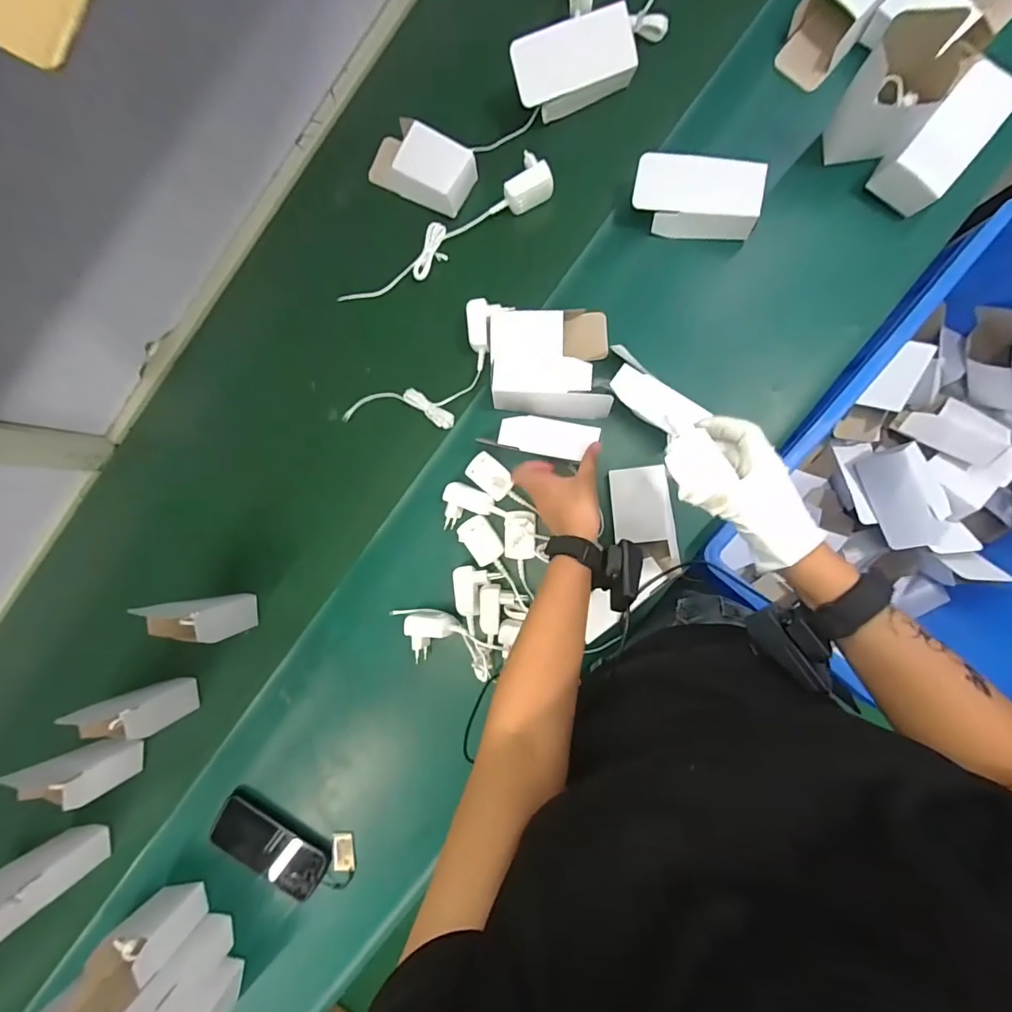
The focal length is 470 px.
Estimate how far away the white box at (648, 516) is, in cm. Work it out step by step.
Edges: (646, 466), (662, 568)
True size ≈ 12.6 cm
Size in pixels = √((662 − 646)² + (568 − 466)²) = 103 px
Distance from the camera = focal length × true size / size in pixels = 470 × 12.6 / 103 = 57.5 cm
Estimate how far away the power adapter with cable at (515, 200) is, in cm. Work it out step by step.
Edges: (356, 300), (543, 158)
True size ≈ 30.9 cm
Size in pixels = √((543 − 356)² + (300 − 158)²) = 235 px
Distance from the camera = focal length × true size / size in pixels = 470 × 30.9 / 235 = 61.8 cm
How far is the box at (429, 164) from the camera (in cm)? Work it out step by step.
Edges: (380, 145), (472, 188)
True size ≈ 13.3 cm
Size in pixels = √((472 − 380)² + (188 − 145)²) = 102 px
Distance from the camera = focal length × true size / size in pixels = 470 × 13.3 / 102 = 61.3 cm
